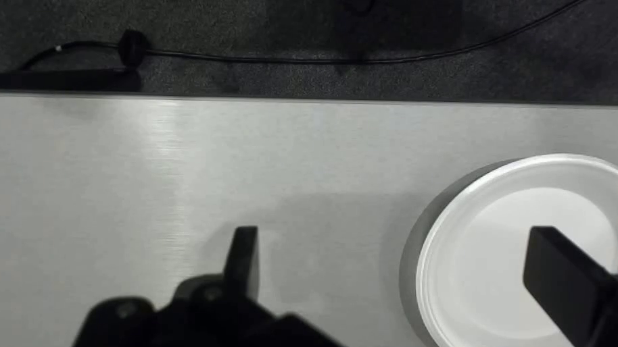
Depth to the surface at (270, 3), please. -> roughly 1.129 meters
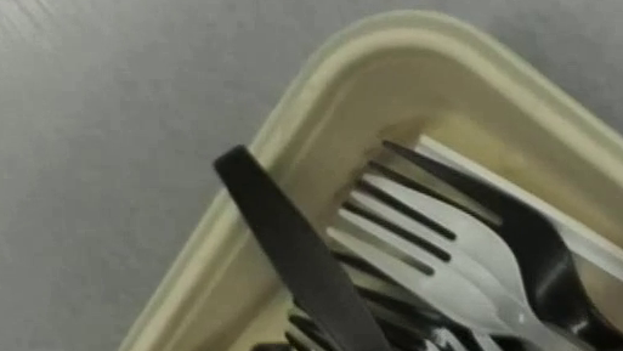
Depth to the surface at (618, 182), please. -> roughly 0.173 meters
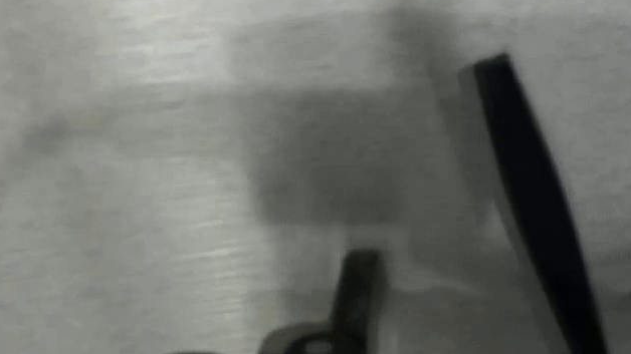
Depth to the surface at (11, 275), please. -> roughly 0.170 meters
